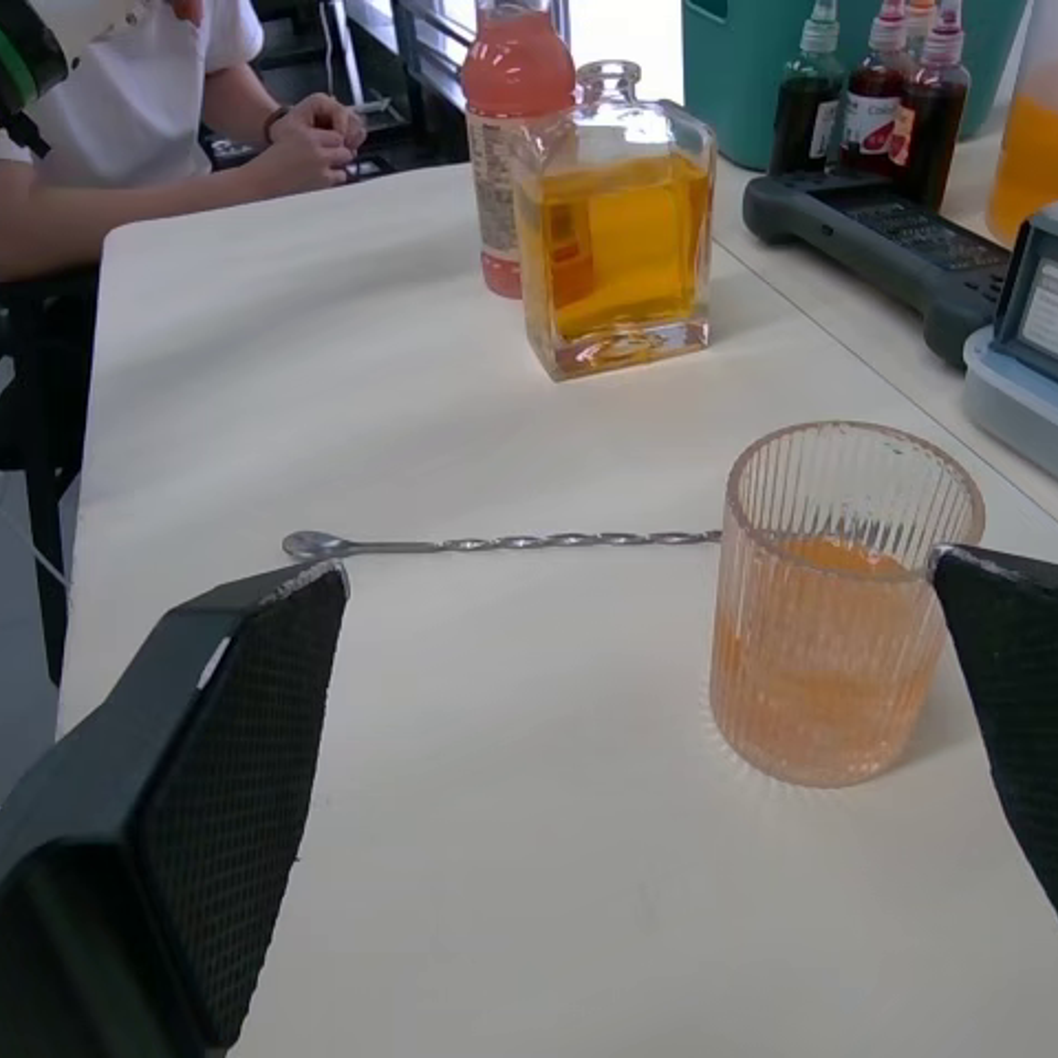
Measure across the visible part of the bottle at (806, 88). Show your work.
Real size ≈ 3.8 cm
Edge pixels: (781, 84), (840, 94)
Apparent size = √((840 - 781)² + (94 - 84)²) = 60 px
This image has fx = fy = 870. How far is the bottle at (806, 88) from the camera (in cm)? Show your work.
Depth = focal length · real size / apparent size = 870 · 3.8 / 60 = 55.1 cm
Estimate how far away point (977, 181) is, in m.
0.624
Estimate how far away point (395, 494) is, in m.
0.380
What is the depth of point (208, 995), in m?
0.065
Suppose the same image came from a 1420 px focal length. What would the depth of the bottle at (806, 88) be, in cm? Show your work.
Depth = focal length · real size / apparent size = 1420 · 3.8 / 60 = 89.9 cm
